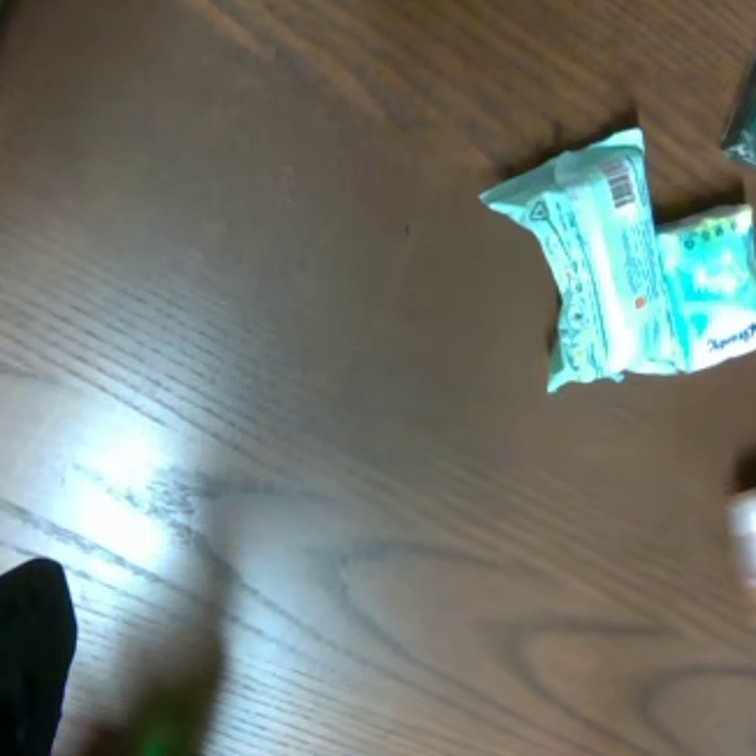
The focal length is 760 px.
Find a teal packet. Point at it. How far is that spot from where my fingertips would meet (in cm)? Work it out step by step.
Where the fingertips would meet: pixel (421, 606), depth ≈ 9.5 cm
Teal packet: pixel (576, 200), depth ≈ 34.5 cm
Ahead = object depth − fingertip depth = 34.5 − 9.5 = 25.0 cm
Right of the fingertips ≈ 6.8 cm
Down from the fingertips ≈ -9.8 cm
Total distance = √(ahead² + right² + down²) = √(25.0² + 6.8² + (-9.8)²) = 27.7 cm
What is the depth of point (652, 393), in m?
0.411
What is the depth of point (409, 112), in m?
0.358
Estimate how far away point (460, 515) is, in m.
0.404
